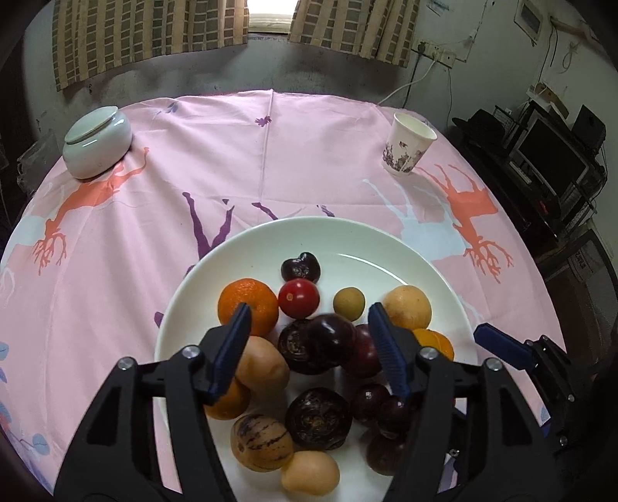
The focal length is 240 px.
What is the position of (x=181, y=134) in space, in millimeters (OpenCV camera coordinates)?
(-209, -181, 319)

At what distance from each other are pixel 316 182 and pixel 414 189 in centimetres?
14.8

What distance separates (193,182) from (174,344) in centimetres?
19.9

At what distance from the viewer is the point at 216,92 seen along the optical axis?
0.779 meters

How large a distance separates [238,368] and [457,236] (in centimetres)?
29.6

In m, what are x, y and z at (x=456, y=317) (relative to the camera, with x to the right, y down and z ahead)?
(0.136, 0.067, 0.181)

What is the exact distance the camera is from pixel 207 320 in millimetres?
163

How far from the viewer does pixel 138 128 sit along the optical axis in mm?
330

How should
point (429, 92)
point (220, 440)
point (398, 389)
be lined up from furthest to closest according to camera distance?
point (429, 92), point (220, 440), point (398, 389)

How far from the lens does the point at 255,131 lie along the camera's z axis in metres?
0.347

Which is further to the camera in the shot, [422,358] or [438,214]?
[438,214]

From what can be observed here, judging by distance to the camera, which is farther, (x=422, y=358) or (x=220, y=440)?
(x=220, y=440)

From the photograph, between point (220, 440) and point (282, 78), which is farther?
point (282, 78)

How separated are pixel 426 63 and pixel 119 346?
1.296 m

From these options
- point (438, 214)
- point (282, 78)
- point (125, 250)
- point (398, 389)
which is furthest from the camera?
point (282, 78)

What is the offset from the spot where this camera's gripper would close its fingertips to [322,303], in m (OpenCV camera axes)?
(0.012, 0.014, 0.066)

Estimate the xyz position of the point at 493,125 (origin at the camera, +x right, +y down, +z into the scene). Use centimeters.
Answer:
(86.7, -56.1, 75.1)

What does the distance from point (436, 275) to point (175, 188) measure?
300 millimetres

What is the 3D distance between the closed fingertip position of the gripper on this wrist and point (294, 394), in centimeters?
7.9

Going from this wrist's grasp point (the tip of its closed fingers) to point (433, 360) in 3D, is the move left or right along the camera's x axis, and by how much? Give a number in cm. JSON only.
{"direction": "right", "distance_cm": 4.4}

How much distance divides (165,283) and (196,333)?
0.064 meters

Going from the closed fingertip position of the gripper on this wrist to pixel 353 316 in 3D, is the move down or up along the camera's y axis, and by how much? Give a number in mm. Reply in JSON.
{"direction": "down", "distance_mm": 21}

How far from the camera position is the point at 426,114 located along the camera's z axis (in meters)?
0.946

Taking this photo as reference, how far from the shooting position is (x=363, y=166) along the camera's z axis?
335 millimetres

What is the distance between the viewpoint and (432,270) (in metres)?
0.203

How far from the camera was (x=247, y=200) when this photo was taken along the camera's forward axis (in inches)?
10.25

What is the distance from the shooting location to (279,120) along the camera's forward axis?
37.6cm
